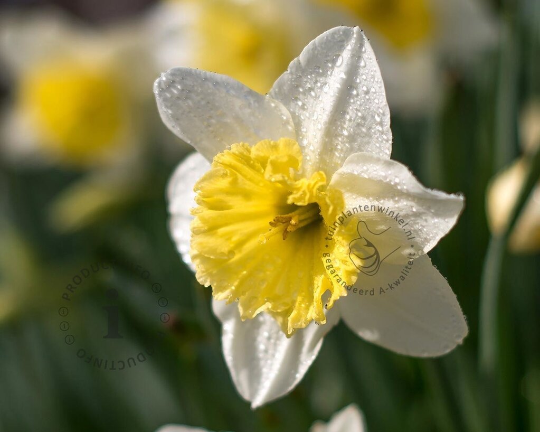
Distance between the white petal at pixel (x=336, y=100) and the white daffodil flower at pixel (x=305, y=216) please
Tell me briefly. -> Straight line: 35 mm.
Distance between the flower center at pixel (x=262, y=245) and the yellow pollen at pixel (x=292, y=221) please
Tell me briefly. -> Straight line: 12 mm.
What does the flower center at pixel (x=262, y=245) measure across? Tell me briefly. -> 50 mm wide.
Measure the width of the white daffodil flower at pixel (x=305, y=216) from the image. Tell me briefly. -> 76 mm, roughly.
